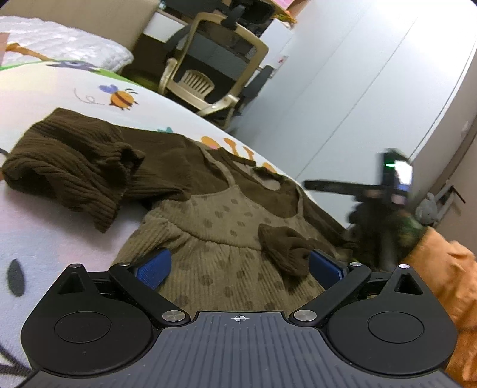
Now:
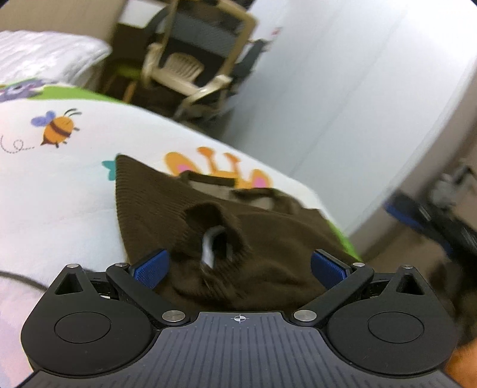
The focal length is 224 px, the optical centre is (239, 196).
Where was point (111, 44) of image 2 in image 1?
[133, 53]
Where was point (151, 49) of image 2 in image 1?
[169, 63]
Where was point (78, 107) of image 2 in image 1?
[133, 88]
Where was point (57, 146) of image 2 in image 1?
[122, 110]
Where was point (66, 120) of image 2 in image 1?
[127, 94]
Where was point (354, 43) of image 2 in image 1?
[351, 74]
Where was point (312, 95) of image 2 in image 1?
[310, 119]
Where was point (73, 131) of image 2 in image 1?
[133, 103]
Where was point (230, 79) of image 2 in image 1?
[237, 99]
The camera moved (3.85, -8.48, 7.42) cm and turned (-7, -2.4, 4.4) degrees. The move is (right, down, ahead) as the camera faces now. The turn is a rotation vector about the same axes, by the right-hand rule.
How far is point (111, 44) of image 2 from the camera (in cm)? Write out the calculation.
Match in image 1: (133, 53)
Lens distortion: too large to triangulate
Estimated depth ≈ 84.8 cm
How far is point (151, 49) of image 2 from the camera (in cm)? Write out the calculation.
Match in image 1: (169, 63)
Lens distortion: too large to triangulate
Estimated depth ≈ 87.5 cm
